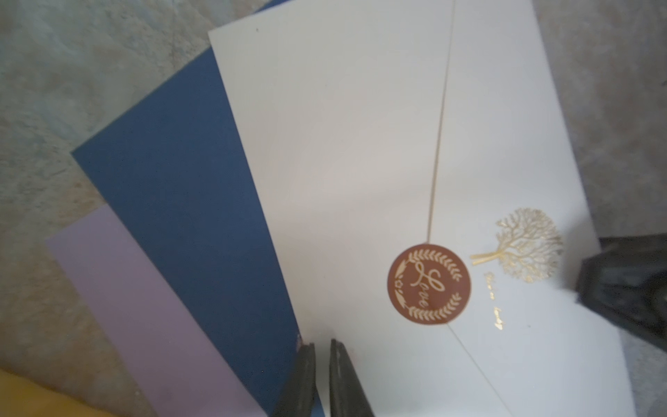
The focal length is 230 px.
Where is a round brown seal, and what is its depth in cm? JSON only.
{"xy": [429, 286], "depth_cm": 9.3}
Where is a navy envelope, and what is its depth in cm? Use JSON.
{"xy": [173, 187], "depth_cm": 8.7}
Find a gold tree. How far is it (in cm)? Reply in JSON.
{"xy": [528, 250], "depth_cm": 9.3}
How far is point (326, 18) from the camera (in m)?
0.087
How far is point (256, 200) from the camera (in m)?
0.089
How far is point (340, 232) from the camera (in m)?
0.091
